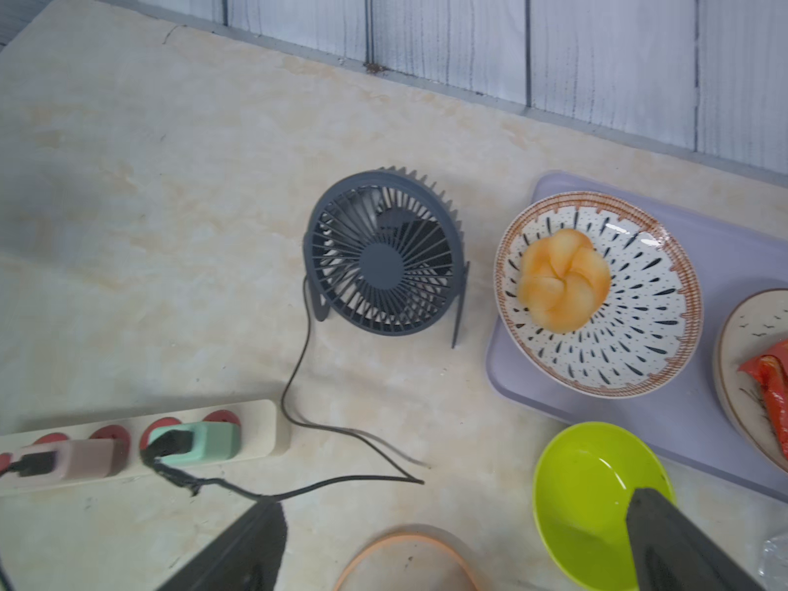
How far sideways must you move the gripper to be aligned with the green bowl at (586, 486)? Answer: Right: 126 mm
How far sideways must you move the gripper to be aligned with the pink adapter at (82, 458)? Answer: Left: 254 mm
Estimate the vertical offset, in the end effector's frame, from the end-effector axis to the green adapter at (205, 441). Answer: Down: 92 mm
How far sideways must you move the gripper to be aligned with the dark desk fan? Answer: Left: 45 mm
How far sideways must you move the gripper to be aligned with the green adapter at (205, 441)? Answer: Left: 168 mm
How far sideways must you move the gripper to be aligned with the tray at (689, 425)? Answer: Right: 237 mm
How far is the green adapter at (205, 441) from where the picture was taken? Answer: About 234 mm
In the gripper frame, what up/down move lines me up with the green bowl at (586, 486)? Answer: Down: 170 mm
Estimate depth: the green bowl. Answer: About 292 mm
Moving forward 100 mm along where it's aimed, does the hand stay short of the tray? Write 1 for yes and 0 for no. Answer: 1
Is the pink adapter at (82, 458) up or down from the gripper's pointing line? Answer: Down
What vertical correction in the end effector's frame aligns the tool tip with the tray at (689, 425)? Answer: Down: 143 mm
